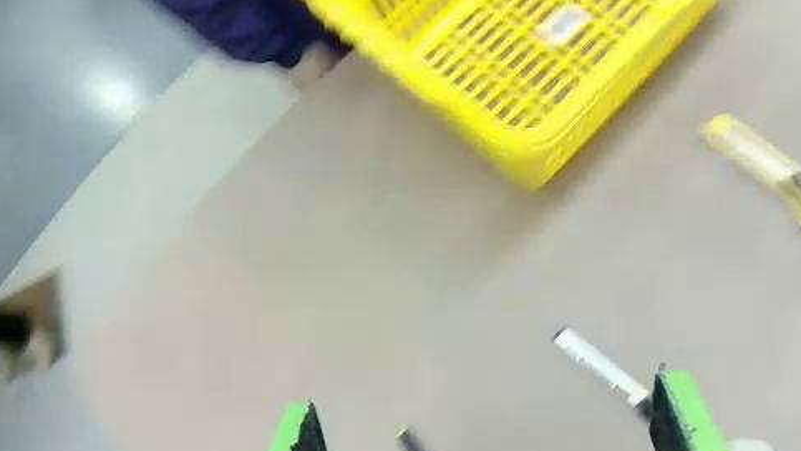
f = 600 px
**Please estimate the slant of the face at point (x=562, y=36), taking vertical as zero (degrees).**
approximately 88 degrees

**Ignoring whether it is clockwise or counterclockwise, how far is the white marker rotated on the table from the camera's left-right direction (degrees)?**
approximately 42 degrees

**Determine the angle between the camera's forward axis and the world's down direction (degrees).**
approximately 21 degrees

